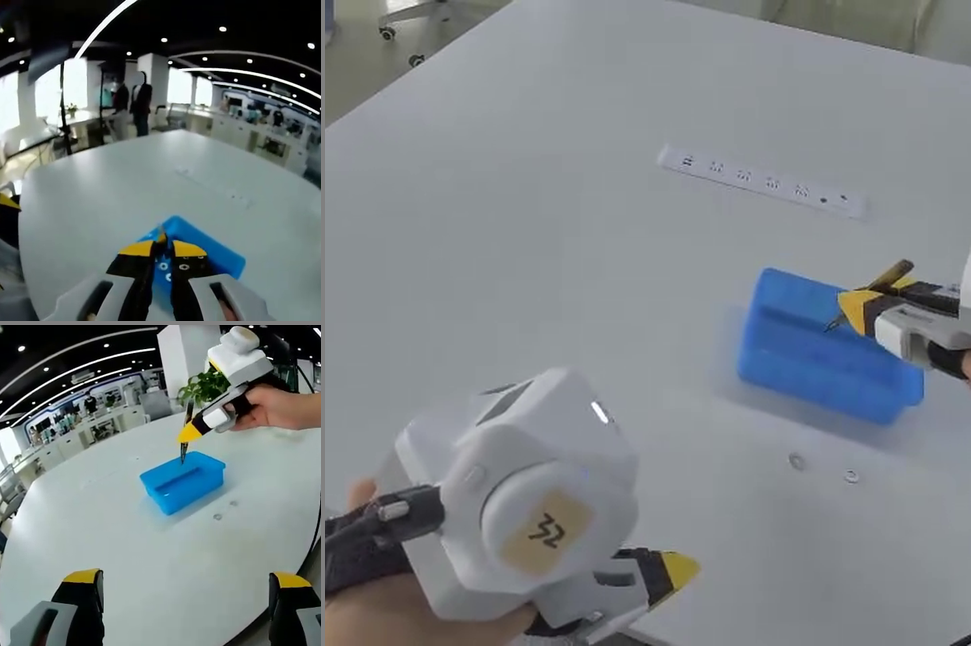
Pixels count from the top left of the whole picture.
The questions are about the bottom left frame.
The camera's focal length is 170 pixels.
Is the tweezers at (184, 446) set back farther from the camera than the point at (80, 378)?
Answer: No
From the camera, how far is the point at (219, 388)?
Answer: Roughly 535mm
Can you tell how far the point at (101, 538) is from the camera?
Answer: Roughly 331mm
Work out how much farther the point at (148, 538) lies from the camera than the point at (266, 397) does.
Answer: Roughly 146mm
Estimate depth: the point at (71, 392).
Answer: Roughly 4019mm
